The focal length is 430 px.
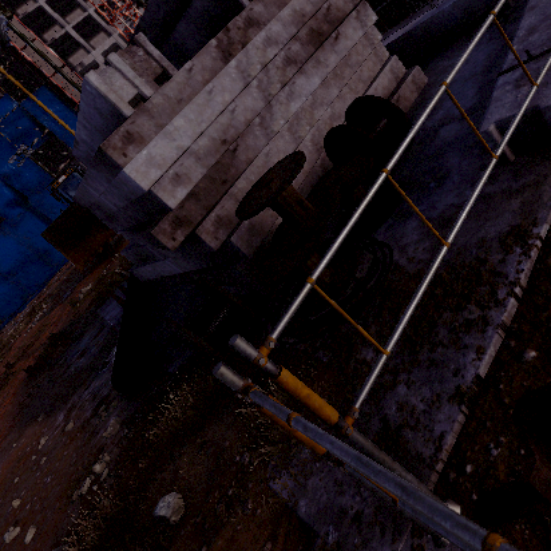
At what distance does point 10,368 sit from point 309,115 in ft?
55.4

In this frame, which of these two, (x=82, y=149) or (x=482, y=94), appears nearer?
(x=482, y=94)

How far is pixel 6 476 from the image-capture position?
24.8 ft

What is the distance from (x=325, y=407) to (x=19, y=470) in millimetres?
7610

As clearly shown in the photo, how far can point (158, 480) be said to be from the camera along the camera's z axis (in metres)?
4.06

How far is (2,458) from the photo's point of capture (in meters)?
8.98

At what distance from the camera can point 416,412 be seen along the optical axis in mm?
2551

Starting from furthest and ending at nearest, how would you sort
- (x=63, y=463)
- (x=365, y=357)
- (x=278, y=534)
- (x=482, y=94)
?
(x=63, y=463), (x=482, y=94), (x=365, y=357), (x=278, y=534)

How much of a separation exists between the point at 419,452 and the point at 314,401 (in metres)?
1.04

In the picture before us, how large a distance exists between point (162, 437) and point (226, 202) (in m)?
2.40

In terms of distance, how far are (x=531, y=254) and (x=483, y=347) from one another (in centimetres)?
70

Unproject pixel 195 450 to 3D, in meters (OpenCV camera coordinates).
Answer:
(-0.67, 1.47, 3.89)

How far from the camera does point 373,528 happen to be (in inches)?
91.2

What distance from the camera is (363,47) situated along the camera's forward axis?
5541 mm

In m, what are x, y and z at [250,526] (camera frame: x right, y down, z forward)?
(-0.15, 1.59, 2.95)

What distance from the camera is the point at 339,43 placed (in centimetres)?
502

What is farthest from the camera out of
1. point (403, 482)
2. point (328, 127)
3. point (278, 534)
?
point (328, 127)

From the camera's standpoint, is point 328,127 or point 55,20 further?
point 55,20

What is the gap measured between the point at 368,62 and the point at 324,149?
1719 millimetres

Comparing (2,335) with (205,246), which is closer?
(205,246)

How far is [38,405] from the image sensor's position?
9992 mm

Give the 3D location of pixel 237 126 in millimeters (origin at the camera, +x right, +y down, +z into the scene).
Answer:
(-413, -1656, 4574)

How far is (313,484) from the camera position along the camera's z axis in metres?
2.79
